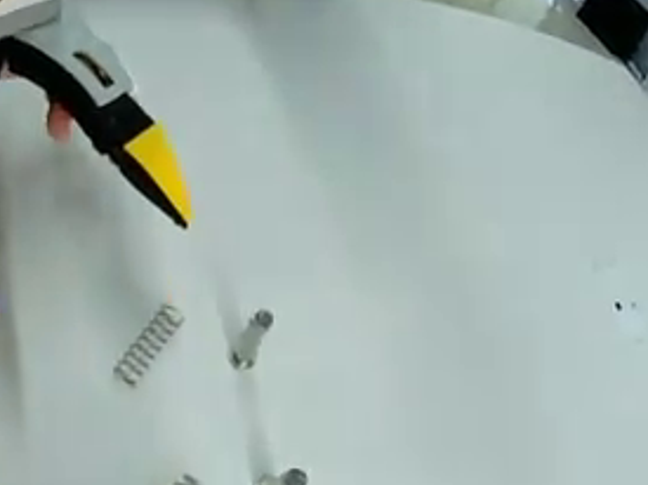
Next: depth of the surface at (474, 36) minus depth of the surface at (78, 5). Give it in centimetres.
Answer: 22.6
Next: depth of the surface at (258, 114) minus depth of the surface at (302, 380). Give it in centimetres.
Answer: 12.6
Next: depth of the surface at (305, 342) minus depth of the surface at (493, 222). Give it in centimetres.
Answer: -13.4
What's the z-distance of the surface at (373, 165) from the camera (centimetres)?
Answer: 42.8
